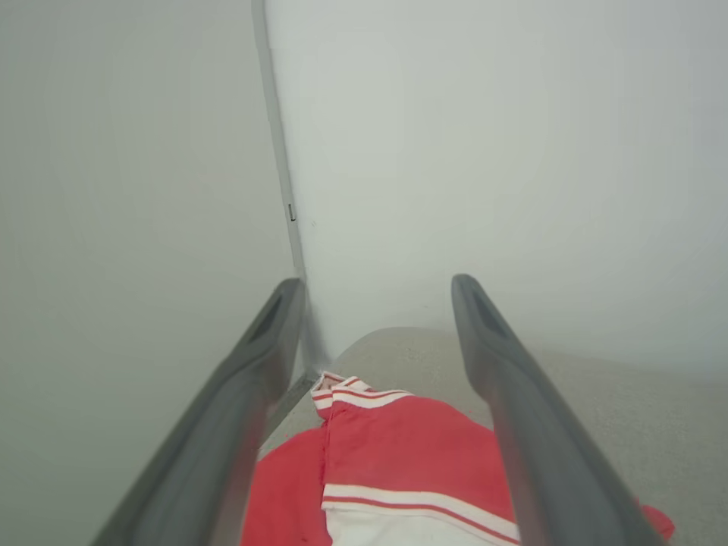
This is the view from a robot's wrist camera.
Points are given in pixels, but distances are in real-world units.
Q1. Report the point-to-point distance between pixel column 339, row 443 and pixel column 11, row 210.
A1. 0.427 meters or so.

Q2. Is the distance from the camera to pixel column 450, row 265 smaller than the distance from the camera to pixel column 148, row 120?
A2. no

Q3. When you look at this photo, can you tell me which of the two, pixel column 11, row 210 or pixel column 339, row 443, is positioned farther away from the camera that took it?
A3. The farther one is pixel column 11, row 210.

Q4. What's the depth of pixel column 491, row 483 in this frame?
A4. About 0.275 meters from the camera.

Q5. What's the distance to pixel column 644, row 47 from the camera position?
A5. The depth is 0.423 meters.

